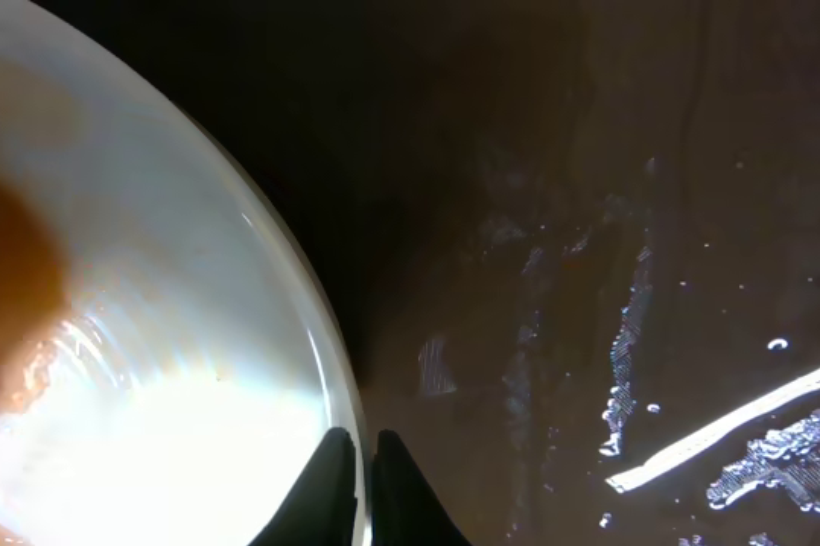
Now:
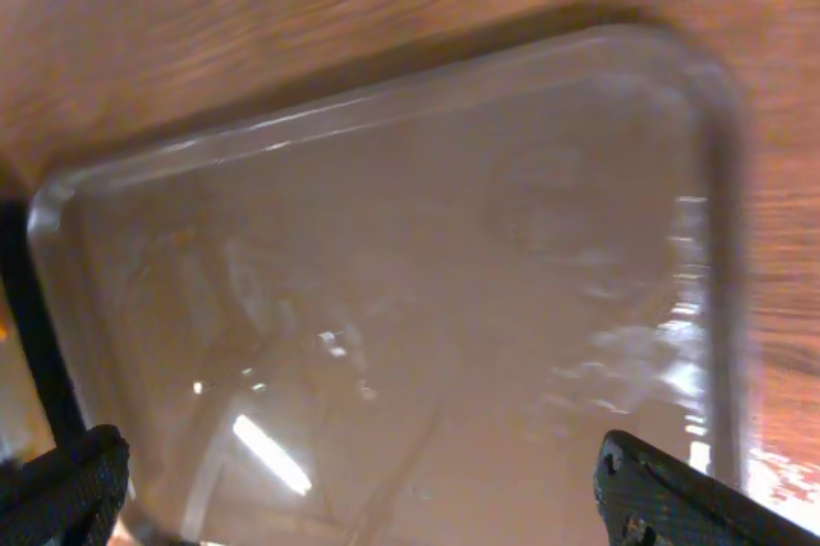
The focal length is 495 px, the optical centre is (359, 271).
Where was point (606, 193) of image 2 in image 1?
out of view
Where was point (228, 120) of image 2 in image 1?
out of view
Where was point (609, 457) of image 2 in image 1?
on the gripper
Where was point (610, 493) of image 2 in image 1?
on the gripper
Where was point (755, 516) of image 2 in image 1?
on the gripper
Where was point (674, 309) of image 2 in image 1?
out of view
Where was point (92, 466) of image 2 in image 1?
on the gripper
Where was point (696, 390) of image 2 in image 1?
out of view
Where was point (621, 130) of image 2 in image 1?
out of view
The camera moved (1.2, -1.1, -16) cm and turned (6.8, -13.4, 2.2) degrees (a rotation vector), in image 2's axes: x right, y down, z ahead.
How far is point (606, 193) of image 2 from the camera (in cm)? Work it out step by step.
Match in image 1: out of view, so can't triangulate
Depth by eye ≈ 20.2 cm
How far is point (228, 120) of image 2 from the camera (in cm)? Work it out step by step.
Match in image 1: out of view, so can't triangulate
Depth by eye ≈ 27.5 cm
